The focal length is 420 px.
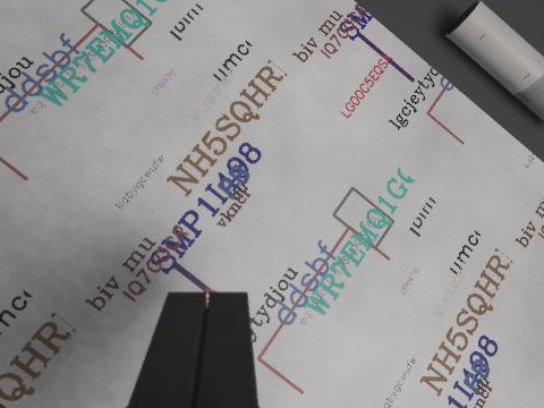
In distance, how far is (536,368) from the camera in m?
0.185

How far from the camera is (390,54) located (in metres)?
0.191

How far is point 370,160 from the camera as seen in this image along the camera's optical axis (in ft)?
0.592

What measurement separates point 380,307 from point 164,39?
13.9 centimetres

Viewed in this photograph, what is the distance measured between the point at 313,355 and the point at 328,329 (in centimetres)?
1.1

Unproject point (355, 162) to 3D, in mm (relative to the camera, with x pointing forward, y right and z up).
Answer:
(179, 35, 17)

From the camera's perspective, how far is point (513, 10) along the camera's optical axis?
213mm

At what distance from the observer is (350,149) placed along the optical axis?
0.587ft

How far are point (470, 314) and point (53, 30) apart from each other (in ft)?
0.667

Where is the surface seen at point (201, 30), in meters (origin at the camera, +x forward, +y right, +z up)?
(0.170, -0.029, 0.071)

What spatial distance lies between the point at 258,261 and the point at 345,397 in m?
0.062

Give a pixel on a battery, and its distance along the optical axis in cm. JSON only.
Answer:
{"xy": [517, 65], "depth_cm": 18.8}

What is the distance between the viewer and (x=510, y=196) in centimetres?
19.5

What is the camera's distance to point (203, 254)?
15.7cm

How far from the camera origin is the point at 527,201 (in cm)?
19.7
